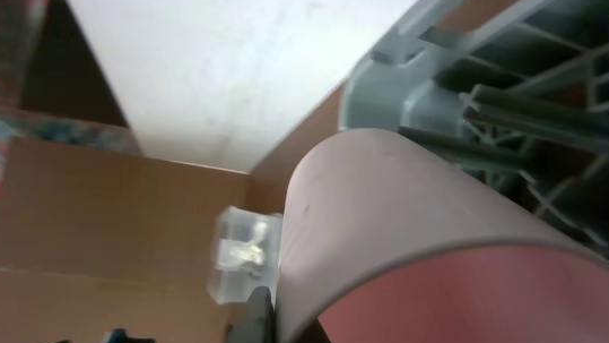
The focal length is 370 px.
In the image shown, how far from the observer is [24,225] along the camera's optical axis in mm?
1046

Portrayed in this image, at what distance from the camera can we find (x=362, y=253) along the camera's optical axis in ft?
0.241

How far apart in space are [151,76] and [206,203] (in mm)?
717

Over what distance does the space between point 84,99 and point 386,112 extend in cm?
119.3

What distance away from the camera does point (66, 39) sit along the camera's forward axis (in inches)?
45.56

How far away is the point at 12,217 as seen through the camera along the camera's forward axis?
1.040 metres

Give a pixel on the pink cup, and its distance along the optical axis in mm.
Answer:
(417, 241), 70 mm

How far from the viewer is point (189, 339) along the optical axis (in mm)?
1152

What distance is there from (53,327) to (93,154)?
1.761ft

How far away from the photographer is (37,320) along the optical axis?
3.363ft

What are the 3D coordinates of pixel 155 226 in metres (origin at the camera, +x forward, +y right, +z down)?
(1.177, -0.494, 0.183)

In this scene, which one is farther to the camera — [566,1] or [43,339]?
[43,339]

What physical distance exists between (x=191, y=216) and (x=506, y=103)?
118.8 centimetres

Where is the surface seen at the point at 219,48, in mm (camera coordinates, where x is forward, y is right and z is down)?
(485, -114, -165)

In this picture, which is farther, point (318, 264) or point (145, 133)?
point (145, 133)

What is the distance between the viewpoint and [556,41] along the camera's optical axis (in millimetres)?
185

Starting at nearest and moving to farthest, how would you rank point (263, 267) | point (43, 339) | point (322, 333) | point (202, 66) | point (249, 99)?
point (322, 333), point (202, 66), point (249, 99), point (263, 267), point (43, 339)

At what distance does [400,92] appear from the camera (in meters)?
0.243
